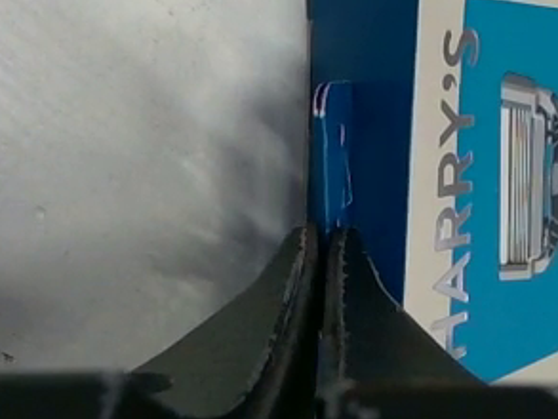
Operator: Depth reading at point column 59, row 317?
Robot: 14.4 cm
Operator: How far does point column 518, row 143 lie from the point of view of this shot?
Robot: 17.0 cm
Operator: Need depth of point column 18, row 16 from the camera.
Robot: 13.0 cm
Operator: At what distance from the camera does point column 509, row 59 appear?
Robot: 16.3 cm
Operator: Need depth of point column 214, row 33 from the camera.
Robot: 15.4 cm
